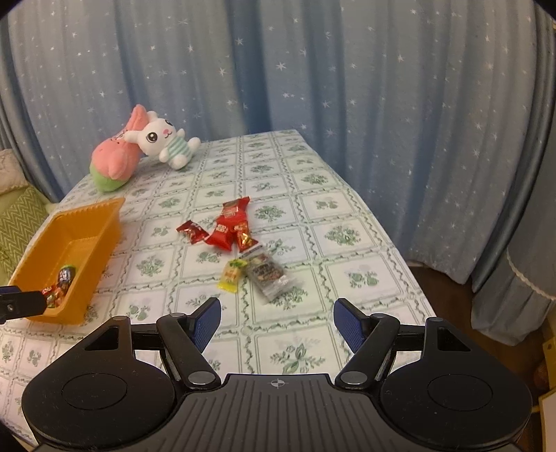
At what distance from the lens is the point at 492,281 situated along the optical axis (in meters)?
0.874

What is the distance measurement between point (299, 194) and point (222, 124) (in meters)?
0.470

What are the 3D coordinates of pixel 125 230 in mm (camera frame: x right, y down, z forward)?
(-295, -20, 446)

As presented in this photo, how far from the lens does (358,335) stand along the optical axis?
96mm

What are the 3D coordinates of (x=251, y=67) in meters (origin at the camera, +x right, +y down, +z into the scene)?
(-0.083, -0.555, 0.694)

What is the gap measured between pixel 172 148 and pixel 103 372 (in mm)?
641

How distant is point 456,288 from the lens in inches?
43.70

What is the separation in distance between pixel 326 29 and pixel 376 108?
1.032 feet

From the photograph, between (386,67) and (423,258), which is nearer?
(386,67)

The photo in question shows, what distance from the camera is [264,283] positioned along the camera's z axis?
30.0 centimetres

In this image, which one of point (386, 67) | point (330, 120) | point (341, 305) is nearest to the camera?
point (341, 305)

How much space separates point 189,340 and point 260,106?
86.0 cm

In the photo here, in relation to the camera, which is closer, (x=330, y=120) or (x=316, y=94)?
(x=316, y=94)

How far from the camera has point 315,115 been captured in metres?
0.790

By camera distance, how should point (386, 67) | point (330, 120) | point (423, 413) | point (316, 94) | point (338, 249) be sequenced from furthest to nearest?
point (330, 120)
point (316, 94)
point (386, 67)
point (338, 249)
point (423, 413)

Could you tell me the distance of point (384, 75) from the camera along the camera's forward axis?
0.641 m

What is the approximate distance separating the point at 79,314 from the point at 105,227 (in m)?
0.146

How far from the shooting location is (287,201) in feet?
1.514

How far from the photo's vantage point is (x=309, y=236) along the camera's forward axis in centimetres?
38.6

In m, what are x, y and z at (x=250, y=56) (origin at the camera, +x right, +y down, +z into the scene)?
(-0.085, -0.585, 0.671)

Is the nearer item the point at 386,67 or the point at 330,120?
the point at 386,67

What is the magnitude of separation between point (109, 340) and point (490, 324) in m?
1.360

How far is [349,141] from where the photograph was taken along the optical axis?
834 mm
